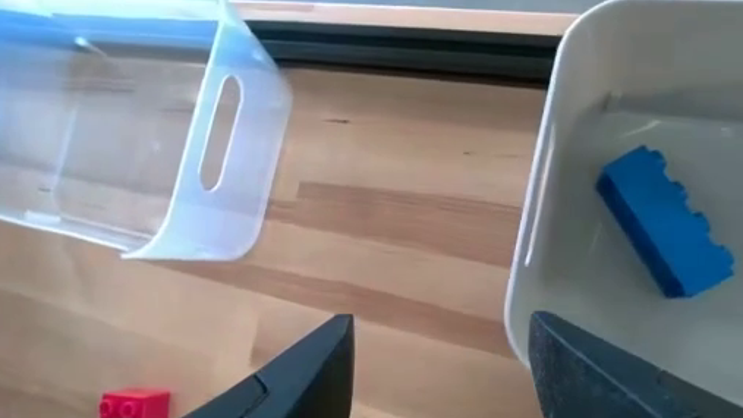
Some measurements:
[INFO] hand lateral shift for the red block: 16.5 cm left
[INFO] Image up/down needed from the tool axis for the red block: Down
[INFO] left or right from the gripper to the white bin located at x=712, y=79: Right
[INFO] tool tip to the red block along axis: 12.6 cm
